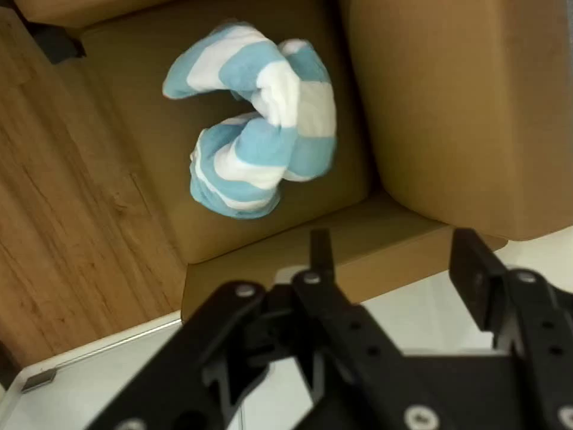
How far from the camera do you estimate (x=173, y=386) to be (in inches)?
3.40

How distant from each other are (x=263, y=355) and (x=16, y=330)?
181.0 cm

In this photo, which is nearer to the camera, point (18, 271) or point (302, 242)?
point (302, 242)

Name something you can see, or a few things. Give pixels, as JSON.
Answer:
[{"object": "blue-and-white striped towel", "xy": [265, 143]}]

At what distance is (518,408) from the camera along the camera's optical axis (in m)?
0.080

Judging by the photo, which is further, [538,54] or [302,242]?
[302,242]

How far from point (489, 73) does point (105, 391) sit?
1495 mm

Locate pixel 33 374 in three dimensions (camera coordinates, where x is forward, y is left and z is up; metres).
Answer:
(1.672, 0.923, -0.585)

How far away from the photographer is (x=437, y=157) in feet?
2.341

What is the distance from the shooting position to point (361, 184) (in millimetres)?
1035

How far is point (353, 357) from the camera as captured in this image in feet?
0.282

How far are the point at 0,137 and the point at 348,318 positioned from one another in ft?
5.227

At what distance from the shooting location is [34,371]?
5.473 feet

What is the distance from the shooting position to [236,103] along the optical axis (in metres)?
0.931

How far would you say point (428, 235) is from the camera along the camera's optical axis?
81.2cm

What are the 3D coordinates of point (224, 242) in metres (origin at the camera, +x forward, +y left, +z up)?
(1.016, 0.141, -0.062)

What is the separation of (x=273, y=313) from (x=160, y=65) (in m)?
0.871

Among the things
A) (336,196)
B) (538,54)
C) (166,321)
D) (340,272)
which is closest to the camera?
(538,54)
